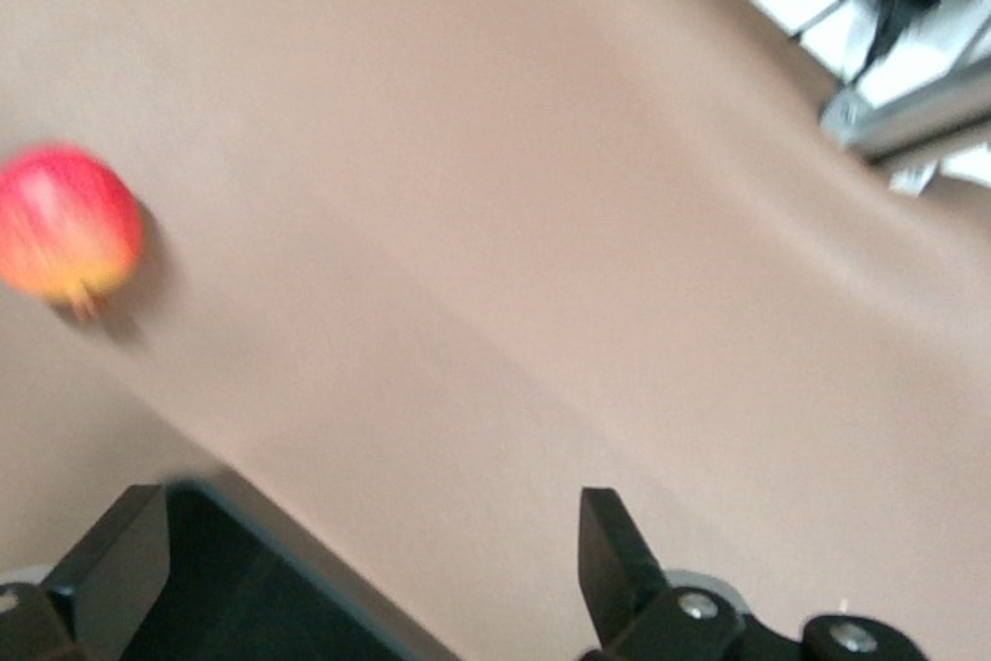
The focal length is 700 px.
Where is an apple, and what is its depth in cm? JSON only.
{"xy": [58, 218], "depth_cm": 33.6}
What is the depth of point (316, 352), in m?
0.405
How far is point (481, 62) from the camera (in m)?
0.443
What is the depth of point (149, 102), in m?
0.417
